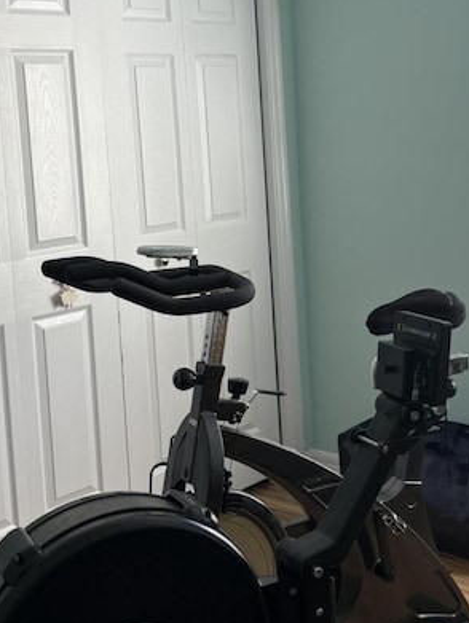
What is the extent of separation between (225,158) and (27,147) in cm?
91

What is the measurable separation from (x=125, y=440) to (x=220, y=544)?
1.94 meters

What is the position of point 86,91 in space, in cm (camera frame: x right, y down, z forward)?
(-47, -70, 323)

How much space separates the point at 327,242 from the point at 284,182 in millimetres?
293

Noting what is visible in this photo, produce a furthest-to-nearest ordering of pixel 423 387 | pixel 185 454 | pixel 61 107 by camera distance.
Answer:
1. pixel 61 107
2. pixel 185 454
3. pixel 423 387

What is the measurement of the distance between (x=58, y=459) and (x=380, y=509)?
3.84 ft

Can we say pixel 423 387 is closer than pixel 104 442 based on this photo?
Yes

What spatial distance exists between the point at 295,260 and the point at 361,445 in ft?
8.09

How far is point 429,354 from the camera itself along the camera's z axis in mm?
1558

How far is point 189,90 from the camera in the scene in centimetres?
360

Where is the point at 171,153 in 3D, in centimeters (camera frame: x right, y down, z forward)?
(-22, -55, 356)

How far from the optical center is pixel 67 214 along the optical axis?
322cm

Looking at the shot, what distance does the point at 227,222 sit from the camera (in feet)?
12.5

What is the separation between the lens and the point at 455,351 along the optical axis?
3538 millimetres

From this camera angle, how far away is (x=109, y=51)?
3.29 meters

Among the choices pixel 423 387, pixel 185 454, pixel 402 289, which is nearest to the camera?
pixel 423 387

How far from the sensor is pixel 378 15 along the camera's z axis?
365cm

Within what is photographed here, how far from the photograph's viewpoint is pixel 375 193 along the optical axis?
3.80 m

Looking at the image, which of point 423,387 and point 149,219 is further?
point 149,219

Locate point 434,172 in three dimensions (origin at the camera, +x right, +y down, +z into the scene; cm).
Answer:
(71, -49, 360)

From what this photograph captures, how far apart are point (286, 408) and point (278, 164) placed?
972 millimetres

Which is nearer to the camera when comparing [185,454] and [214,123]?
[185,454]

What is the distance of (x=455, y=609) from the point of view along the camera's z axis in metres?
2.69
